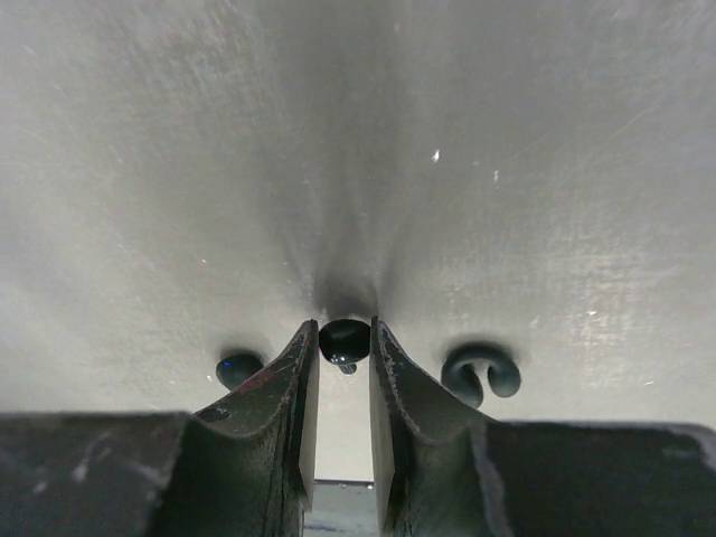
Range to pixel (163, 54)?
Close to 3.9 inches.
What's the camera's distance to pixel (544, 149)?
4.0 inches, roughly.
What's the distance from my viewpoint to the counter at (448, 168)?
The depth is 4.3 inches.
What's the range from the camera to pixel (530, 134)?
4.0 inches.
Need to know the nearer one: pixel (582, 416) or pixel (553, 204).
Pixel (553, 204) is nearer.
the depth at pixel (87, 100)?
Approximately 4.3 inches.
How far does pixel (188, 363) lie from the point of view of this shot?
About 7.3 inches from the camera.
